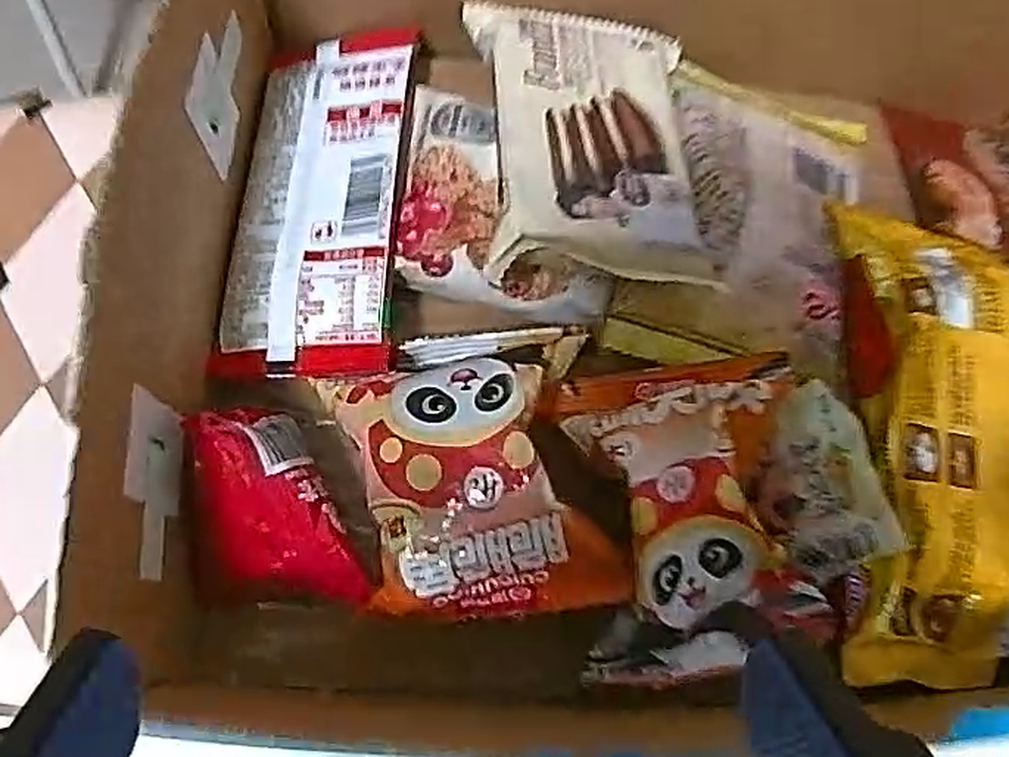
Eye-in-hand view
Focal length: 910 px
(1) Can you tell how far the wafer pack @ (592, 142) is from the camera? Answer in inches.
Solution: 10.7 in.
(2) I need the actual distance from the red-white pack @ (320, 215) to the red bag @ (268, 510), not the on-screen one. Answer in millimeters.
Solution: 100 mm.
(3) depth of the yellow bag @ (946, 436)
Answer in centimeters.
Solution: 25.2 cm.
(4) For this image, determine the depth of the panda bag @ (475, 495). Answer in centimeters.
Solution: 24.2 cm.
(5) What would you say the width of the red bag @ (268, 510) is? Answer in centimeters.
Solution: 4.1 cm.
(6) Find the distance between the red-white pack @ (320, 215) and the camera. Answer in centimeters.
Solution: 29.1 cm.
